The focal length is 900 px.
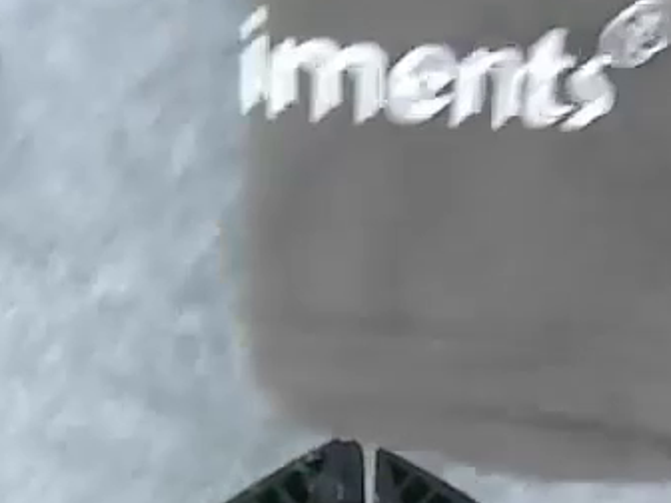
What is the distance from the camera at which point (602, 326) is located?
7.30 inches

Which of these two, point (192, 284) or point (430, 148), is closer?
point (430, 148)

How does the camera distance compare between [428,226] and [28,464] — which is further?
[28,464]

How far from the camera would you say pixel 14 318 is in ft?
0.755

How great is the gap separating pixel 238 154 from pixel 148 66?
0.026m

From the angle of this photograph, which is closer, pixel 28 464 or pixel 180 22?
pixel 180 22

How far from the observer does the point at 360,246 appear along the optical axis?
0.197m

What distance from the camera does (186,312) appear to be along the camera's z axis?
0.737 feet

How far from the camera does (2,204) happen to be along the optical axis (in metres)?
0.220

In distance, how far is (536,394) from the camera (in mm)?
188

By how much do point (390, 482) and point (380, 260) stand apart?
3.03 inches

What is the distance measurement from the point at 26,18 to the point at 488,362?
0.402ft

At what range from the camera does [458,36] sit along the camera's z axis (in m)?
0.192

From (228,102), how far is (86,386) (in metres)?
0.083

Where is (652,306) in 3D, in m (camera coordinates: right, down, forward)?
(0.067, 0.011, 0.184)

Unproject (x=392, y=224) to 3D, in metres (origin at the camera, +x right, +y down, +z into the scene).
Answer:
(0.012, -0.006, 0.195)

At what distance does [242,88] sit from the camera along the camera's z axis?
205mm

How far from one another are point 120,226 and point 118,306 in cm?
2.1

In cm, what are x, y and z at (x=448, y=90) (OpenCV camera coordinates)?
(2.4, -3.4, 19.3)

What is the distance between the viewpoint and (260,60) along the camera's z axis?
20.2 centimetres
